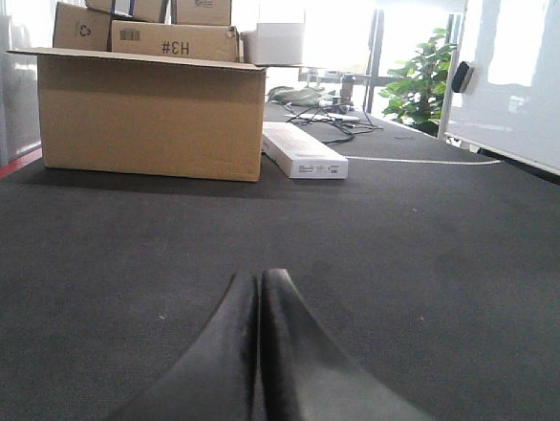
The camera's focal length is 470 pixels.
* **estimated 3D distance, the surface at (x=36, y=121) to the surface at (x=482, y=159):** 127 cm.
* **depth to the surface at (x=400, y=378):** 43 cm.
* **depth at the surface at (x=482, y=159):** 147 cm.
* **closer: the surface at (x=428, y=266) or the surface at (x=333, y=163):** The surface at (x=428, y=266).
